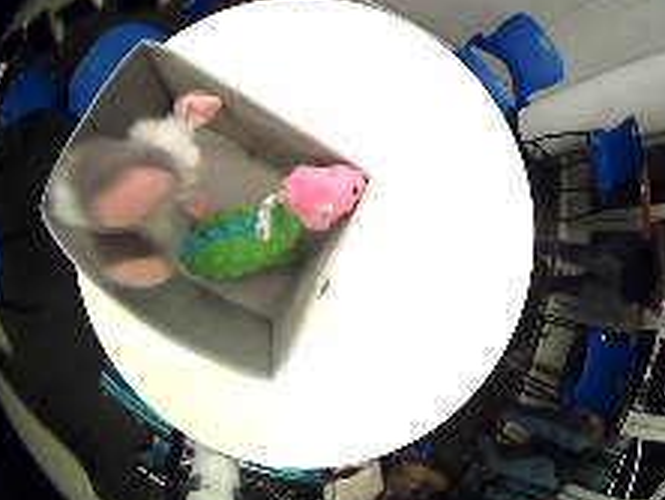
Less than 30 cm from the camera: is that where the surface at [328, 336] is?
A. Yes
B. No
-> B. No
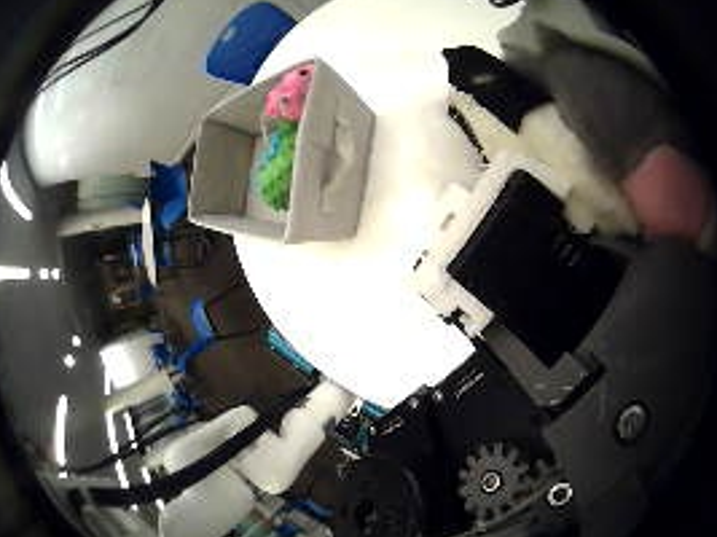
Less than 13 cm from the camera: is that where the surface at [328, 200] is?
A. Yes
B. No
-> B. No
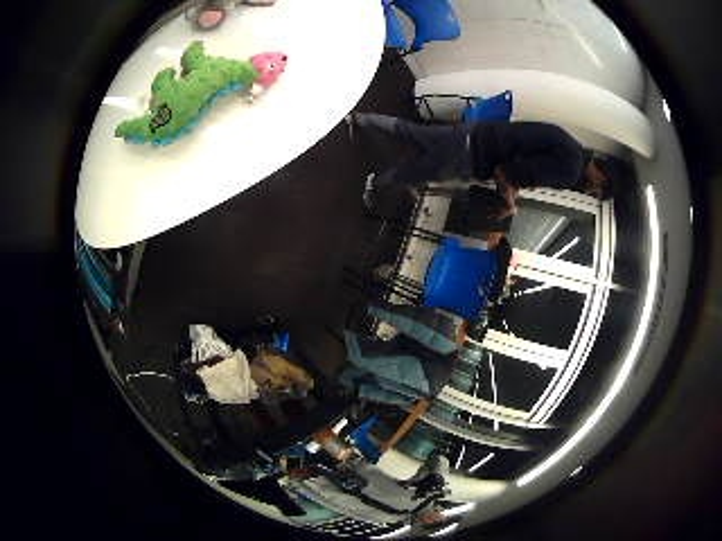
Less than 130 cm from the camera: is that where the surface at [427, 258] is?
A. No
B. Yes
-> A. No
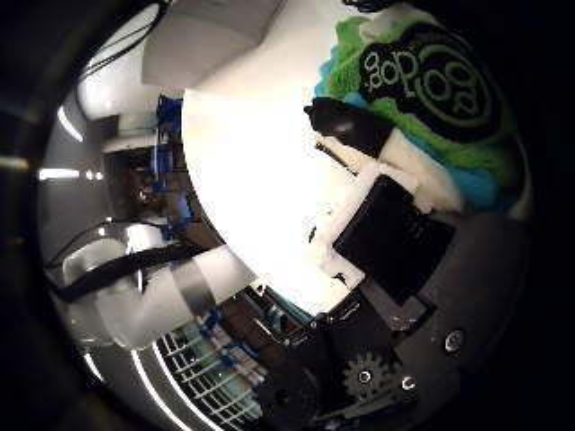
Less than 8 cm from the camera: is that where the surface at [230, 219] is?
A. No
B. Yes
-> A. No
